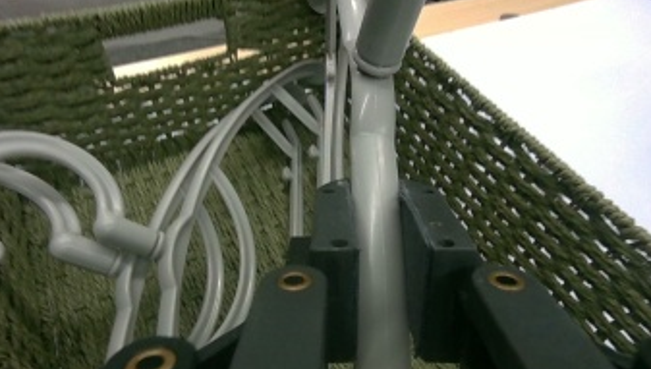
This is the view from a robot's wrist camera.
(1) Is the green woven basket @ (530, 205) in excess of 10 centimetres from the lens?
Solution: Yes
(2) Checking: how far is the point at (375, 99) from my camera right now? Reply in plain English.
Solution: The distance between the lens and the point at (375, 99) is 13.5 centimetres.
(3) Need to know if the point at (429, 337) is further from the camera than the point at (161, 28).
Solution: No
(4) How far into the scene is the point at (510, 219), counting from the camera? Reply in plain English.
Solution: From the viewpoint of this photo, the point at (510, 219) is 23.5 centimetres away.
(5) The point at (389, 308) is how far from the camera? Reply in plain English.
Solution: The z-distance from the camera to the point at (389, 308) is 8.8 centimetres.
(6) From where this photo was taken, how far away is the point at (650, 68)? Reply in plain English.
Solution: The distance from the camera to the point at (650, 68) is 50.7 centimetres.
(7) Depth estimate for the point at (487, 43), please. Reply in plain English.
Solution: As far as I can tell, the point at (487, 43) is 51.0 centimetres from the camera.
